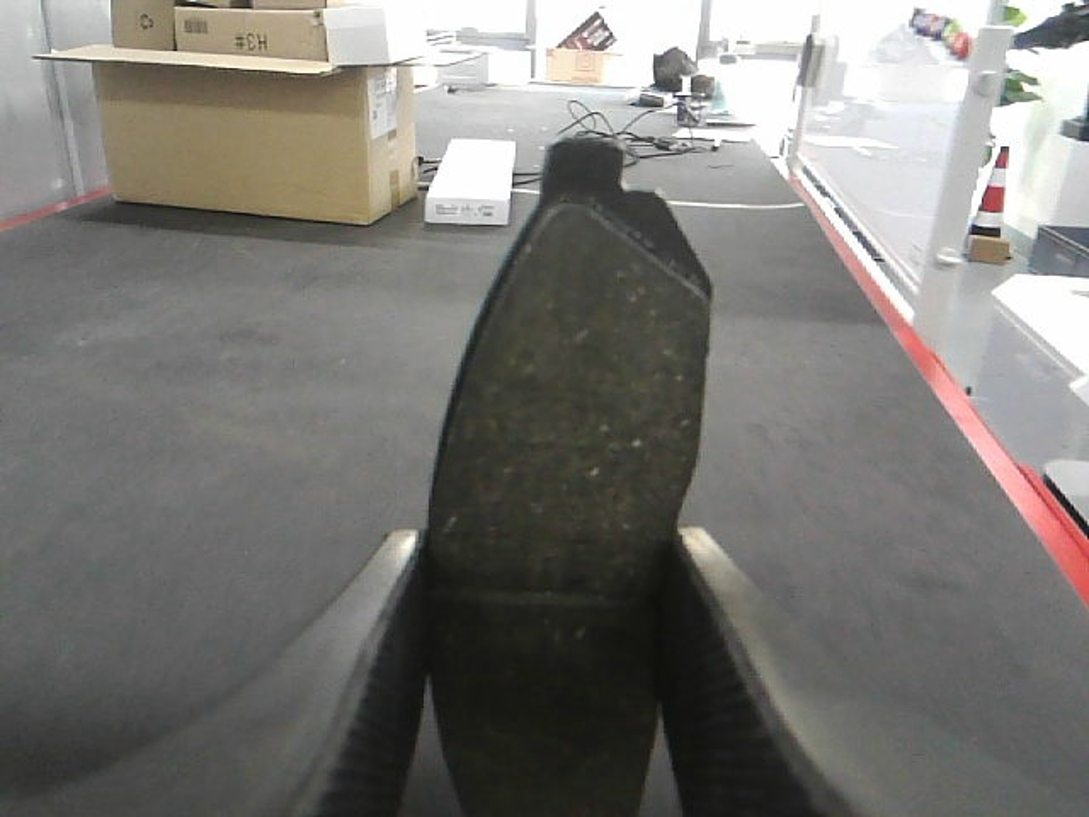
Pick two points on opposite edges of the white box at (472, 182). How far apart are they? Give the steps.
Actual size ≈ 14.4 cm
Edges: (432, 180), (512, 184)
Size in the image = √((512 - 432)² + (184 - 180)²) = 80 px
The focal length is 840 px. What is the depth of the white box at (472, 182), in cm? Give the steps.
Distance from the camera = focal length · actual size / size in the image = 840 · 14.4 / 80 = 151.2 cm
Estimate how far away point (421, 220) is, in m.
1.428
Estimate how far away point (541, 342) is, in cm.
11.1
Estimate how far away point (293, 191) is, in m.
1.376
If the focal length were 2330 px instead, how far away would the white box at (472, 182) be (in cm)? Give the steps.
Distance from the camera = focal length · actual size / size in the image = 2330 · 14.4 / 80 = 419.4 cm
